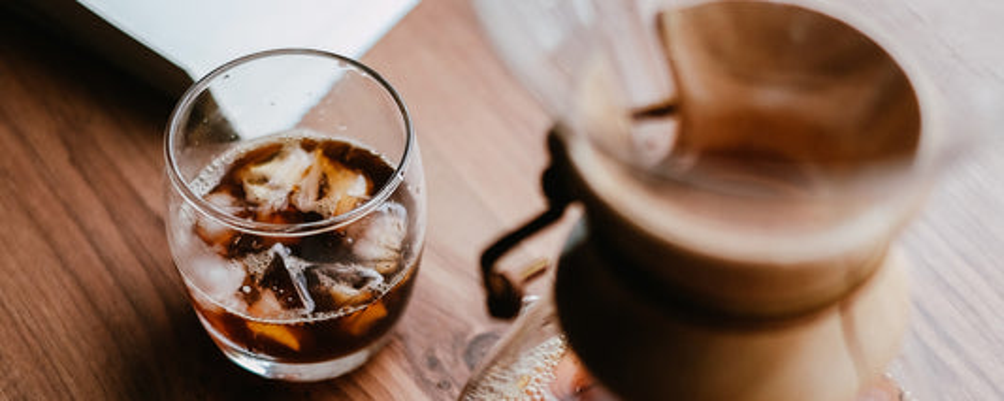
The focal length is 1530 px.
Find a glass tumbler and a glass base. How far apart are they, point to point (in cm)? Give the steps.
Glass tumbler: pixel (296, 211), depth ≈ 53.1 cm
Glass base: pixel (294, 368), depth ≈ 52.2 cm
Difference across the image ≈ 5.3 cm
Depth difference = 53.1 - 52.2 = 0.9 cm
Straight-line distance = √(difference across the image² + depth difference²) = √(5.3² + 0.9²) = 5.4 cm
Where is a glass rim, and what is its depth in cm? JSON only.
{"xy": [279, 226], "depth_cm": 47.8}
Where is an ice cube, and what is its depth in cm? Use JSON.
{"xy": [304, 185], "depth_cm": 53.2}
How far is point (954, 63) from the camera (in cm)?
41.6
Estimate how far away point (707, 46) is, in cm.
40.2
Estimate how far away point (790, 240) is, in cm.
35.8
